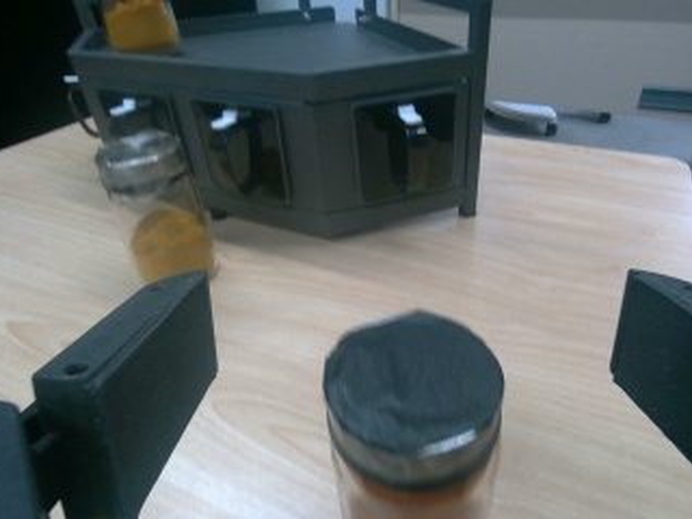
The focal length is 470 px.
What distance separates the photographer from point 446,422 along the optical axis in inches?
4.79

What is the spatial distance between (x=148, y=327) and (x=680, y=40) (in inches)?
65.97

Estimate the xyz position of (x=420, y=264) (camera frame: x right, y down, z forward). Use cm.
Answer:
(5.7, 0.4, 35.6)

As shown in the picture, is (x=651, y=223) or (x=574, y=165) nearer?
(x=651, y=223)

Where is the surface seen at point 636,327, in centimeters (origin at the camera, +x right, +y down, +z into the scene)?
(5.6, 1.3, 8.7)

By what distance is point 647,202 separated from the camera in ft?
1.38

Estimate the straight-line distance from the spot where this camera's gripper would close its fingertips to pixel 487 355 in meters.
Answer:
0.04

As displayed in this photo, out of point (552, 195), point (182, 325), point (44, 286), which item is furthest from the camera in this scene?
point (552, 195)

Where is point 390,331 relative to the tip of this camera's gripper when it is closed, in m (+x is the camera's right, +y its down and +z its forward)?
(-0.001, 0.016, 0.039)

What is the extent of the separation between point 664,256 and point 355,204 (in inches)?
9.57

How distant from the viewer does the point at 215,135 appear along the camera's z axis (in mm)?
353

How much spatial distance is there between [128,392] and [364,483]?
3.34 inches

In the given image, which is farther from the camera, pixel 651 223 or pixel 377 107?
pixel 651 223

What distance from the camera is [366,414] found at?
12.6 centimetres

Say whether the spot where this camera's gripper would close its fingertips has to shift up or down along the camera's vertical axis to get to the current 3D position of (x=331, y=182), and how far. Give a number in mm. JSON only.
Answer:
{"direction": "up", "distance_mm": 65}

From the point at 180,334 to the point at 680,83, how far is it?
66.83 inches

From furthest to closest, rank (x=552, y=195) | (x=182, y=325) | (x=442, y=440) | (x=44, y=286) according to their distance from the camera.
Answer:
1. (x=552, y=195)
2. (x=44, y=286)
3. (x=442, y=440)
4. (x=182, y=325)

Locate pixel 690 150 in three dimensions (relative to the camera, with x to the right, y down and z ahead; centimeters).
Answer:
(149.3, -47.3, 194.0)

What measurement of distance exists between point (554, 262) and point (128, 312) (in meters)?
0.33

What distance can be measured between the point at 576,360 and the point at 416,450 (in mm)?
192

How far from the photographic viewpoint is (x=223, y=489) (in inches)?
8.58

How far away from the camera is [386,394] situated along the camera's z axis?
0.428 ft

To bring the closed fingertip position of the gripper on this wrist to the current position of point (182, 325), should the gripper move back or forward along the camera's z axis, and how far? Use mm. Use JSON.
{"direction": "back", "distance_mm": 26}

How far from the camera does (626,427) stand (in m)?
0.23

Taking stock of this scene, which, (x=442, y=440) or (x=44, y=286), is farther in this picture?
(x=44, y=286)

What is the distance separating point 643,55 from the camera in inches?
52.75

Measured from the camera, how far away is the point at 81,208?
47.2cm
